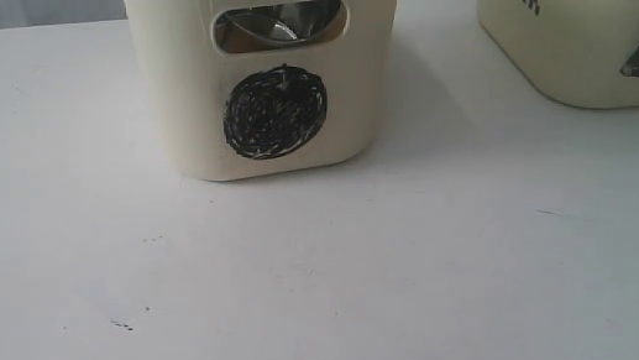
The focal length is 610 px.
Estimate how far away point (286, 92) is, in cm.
36.9
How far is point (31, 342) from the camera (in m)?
0.313
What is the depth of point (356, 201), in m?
0.397
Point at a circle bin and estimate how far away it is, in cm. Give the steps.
Pixel: (265, 87)
Endpoints: (151, 90), (381, 90)
Span in the image = 381 − 151 = 230 px
Real span ≈ 14.8 cm
Depth = focal length × real span ÷ span in the image = 610 × 14.8 ÷ 230 = 39.3 cm
